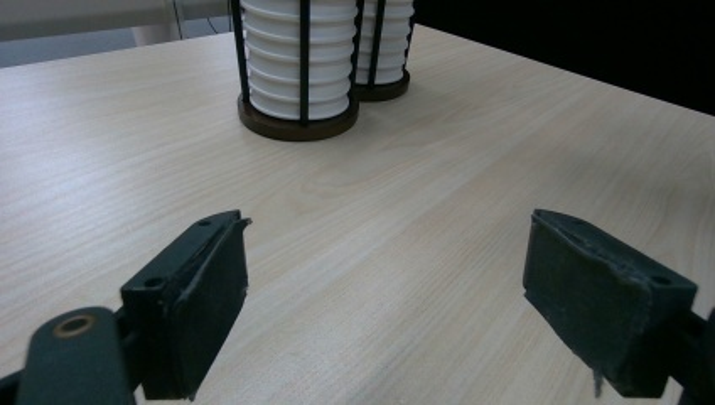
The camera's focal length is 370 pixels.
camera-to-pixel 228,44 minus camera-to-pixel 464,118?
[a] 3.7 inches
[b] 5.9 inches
a
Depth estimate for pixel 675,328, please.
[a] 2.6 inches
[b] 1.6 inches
a
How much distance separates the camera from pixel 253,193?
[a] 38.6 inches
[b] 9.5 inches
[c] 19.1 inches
b
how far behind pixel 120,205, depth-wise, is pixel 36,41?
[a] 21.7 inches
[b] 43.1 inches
b
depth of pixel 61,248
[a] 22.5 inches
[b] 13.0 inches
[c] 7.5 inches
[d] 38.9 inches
c
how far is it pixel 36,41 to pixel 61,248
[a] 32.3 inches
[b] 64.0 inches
b
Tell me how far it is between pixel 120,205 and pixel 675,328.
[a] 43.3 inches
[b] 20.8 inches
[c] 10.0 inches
c
